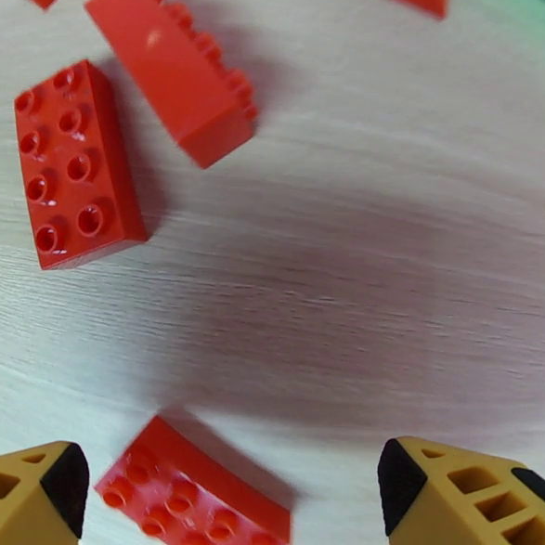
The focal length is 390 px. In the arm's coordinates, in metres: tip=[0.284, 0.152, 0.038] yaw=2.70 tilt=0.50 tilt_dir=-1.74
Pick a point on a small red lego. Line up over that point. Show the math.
Small red lego: at (183, 499)
Going straight down, the gripper lands at: (247, 422)
Gap right in the image ≈ -0.018 m
Gap up in the image ≈ -0.021 m
Image right, in the arm's axes = (cos(yaw), sin(yaw)) = (cos(2.70), sin(2.70)) = (-0.904, 0.427)
Image up, in the arm's axes = (-sin(yaw), cos(yaw)) = (-0.427, -0.904)
Move = gap right × image right + gap up × image up = -0.018 × (-0.904, 0.427) + (-0.021) × (-0.427, -0.904) = (0.025, 0.011) m
Goal = tip + move = (0.284, 0.152) + (0.025, 0.011) = (0.309, 0.163) m
Distance to move = √(0.025² + 0.011²) = 0.027 m
Lined up before moving (within 0.02 m)? 0.027 ≥ 0.02, so no
